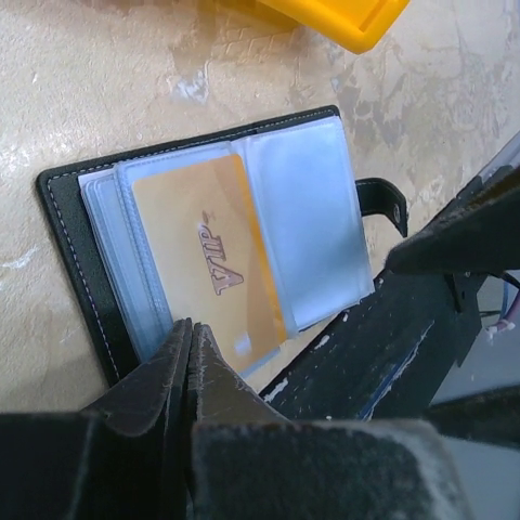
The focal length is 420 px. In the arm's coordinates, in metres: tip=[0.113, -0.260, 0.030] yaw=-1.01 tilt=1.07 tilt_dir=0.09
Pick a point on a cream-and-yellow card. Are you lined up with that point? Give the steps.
Cream-and-yellow card: at (197, 210)
Going straight down, the gripper lands at: (161, 329)
Offset right in the picture ≈ 0.007 m
Offset up in the picture ≈ 0.045 m
Picture right, in the arm's axes = (cos(yaw), sin(yaw)) = (cos(-1.01), sin(-1.01)) = (0.532, -0.847)
Picture up, in the arm's axes = (-sin(yaw), cos(yaw)) = (0.847, 0.532)
Move = offset right × picture right + offset up × picture up = 0.007 × (0.532, -0.847) + 0.045 × (0.847, 0.532) = (0.042, 0.018) m
New position = tip + move = (0.113, -0.260) + (0.042, 0.018) = (0.155, -0.242) m
Distance to move = √(0.042² + 0.018²) = 0.046 m
Lined up (within 0.02 m)? 0.046 ≥ 0.02, so no
